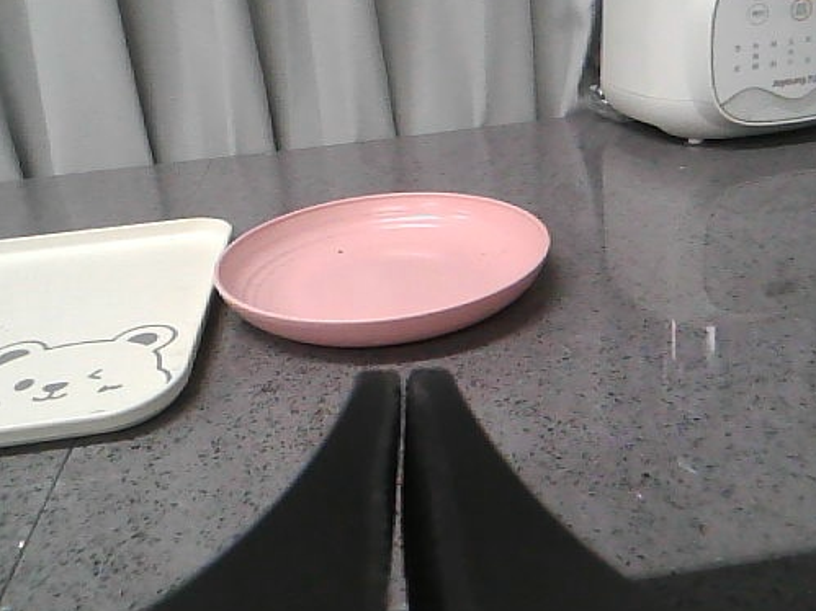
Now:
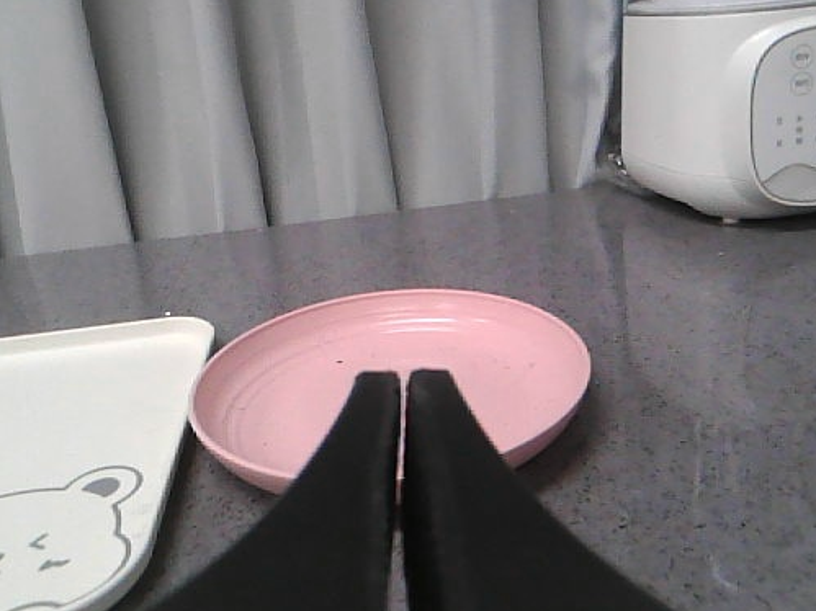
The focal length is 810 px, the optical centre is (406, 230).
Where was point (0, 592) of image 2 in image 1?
[68, 406]
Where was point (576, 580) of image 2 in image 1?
on the gripper
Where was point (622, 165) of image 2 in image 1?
[602, 95]
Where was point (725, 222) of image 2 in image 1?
[690, 143]
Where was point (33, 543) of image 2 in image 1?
[91, 375]
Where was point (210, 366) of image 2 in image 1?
[229, 250]
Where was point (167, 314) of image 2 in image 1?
[188, 217]
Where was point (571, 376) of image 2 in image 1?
[532, 253]
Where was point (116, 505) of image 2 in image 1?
[157, 350]
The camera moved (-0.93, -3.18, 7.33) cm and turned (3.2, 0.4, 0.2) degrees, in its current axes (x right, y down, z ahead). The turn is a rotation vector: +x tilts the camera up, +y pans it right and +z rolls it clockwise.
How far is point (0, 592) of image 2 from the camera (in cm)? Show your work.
Match in image 1: (68, 406)
Lens distortion: small
Without the rotation = (68, 406) rotated by (-3.2, -0.4, -0.2) degrees = (57, 456)
Parallax in y = 456 − 592 = -136 px
Pixels from centre = 456 − 230 = 226 px
Depth = (focal length × move down − pixels from centre × move ahead) ÷ parallax = (810 × (-3.18) − 226 × 7.33) ÷ (-136) = (-2575.8 − 1656.58) ÷ (-136) = -4232.38 ÷ (-136) = 31.1 cm
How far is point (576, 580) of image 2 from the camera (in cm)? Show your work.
Match in image 1: it moves with the camera, so can't triangulate
Estimated depth ≈ 6.8 cm
